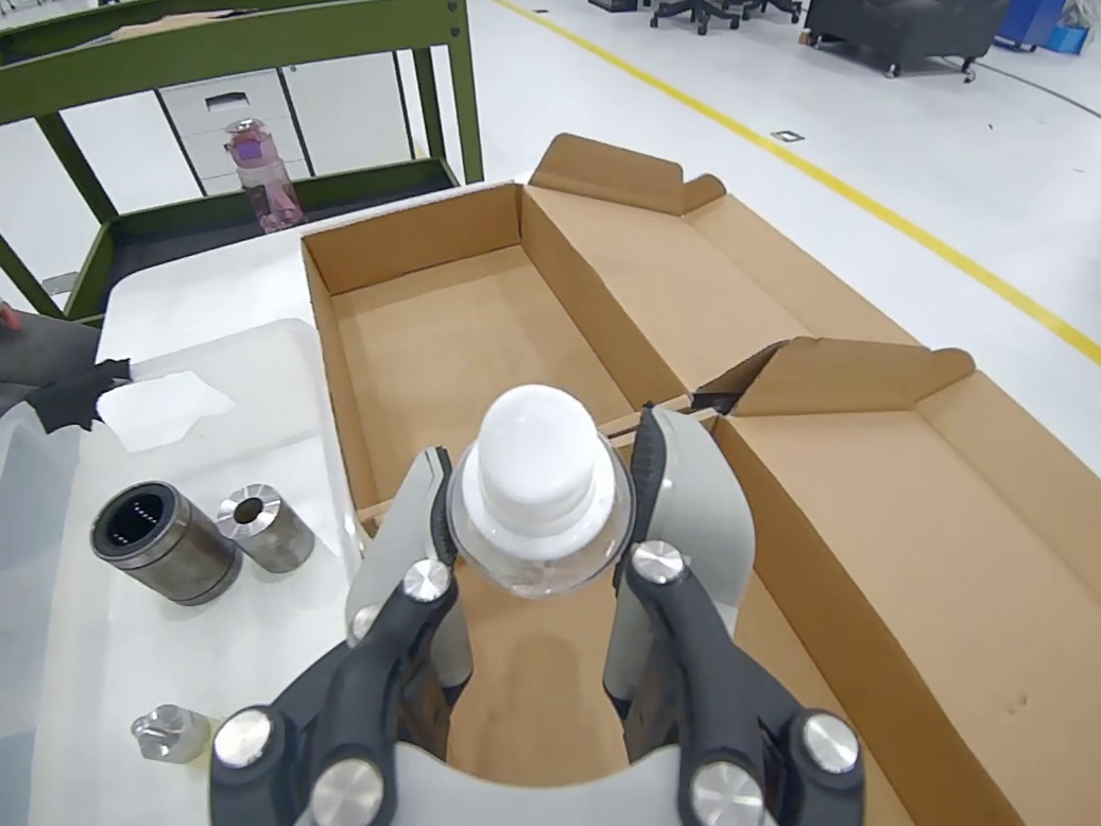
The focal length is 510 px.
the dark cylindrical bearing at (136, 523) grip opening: 5.3 cm
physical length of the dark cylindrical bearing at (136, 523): 8.3 cm
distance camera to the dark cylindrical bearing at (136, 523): 29.9 cm
